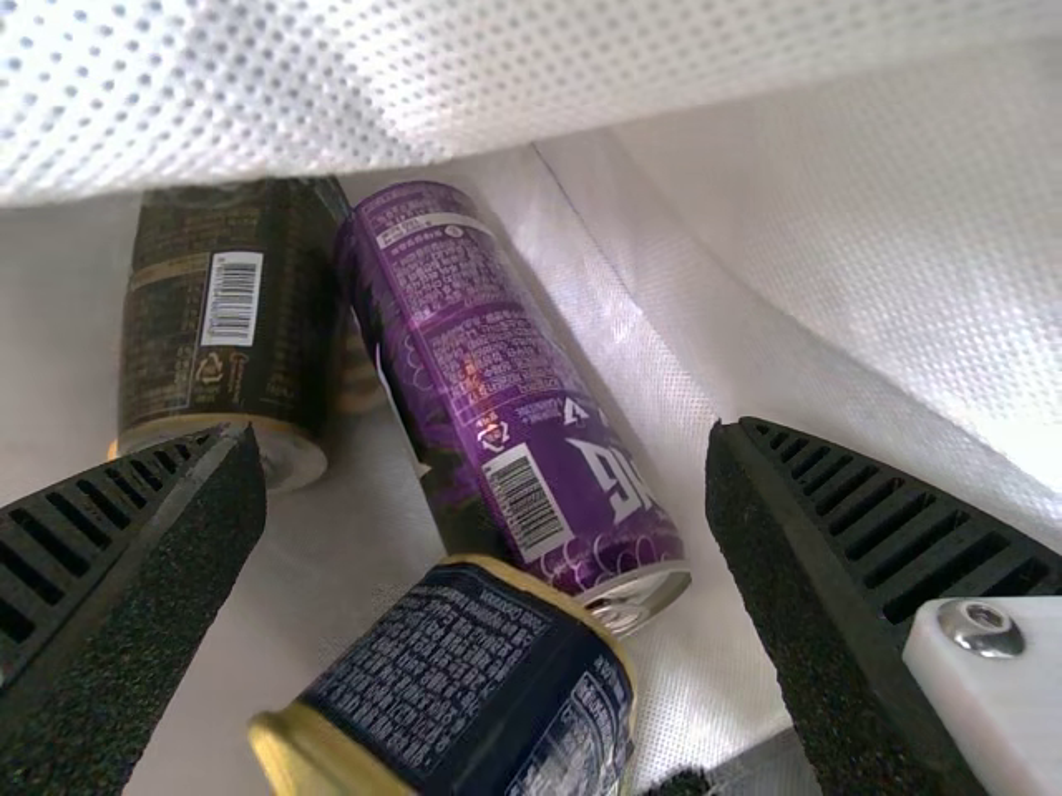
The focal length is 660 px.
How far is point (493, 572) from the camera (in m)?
0.130
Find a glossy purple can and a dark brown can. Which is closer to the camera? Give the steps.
Glossy purple can: pixel (498, 382), depth ≈ 16.9 cm
Dark brown can: pixel (224, 317), depth ≈ 20.1 cm
Depths: 16.9 < 20.1
Answer: glossy purple can
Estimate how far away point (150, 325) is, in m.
0.201
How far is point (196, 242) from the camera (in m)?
0.211
